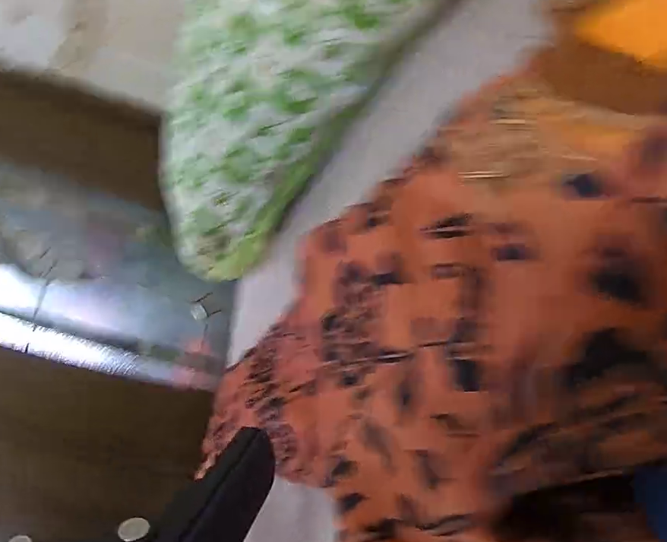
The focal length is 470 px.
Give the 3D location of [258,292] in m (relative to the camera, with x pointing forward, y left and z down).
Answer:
(0.544, 0.088, 0.024)

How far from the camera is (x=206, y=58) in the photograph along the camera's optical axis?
16.54 inches

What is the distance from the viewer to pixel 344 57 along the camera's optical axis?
1.108 ft

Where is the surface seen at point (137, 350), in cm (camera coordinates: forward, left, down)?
(90.1, 41.3, 15.5)

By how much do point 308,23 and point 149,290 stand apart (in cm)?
75.9

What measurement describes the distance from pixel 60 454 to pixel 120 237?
464 mm

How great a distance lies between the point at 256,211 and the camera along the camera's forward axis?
0.462 meters

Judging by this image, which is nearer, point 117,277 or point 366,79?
point 366,79

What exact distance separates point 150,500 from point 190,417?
194mm

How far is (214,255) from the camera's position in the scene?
20.58 inches

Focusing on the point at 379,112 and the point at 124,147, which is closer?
the point at 379,112

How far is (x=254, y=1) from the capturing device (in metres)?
0.347

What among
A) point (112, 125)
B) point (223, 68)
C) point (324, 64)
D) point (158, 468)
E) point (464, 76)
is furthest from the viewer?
point (112, 125)

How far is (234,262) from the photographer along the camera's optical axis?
531 mm

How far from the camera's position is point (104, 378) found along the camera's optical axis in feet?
2.770

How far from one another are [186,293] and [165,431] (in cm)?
29.1

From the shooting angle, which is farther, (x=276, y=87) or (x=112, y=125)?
(x=112, y=125)

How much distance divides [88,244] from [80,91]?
0.378 m

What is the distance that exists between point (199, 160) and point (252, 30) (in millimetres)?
152

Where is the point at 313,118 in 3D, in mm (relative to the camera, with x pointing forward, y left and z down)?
(380, 21, -127)

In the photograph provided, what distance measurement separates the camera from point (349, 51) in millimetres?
333

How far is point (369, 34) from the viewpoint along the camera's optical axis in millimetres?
320

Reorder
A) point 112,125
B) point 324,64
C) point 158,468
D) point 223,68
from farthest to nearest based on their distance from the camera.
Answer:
point 112,125
point 158,468
point 223,68
point 324,64
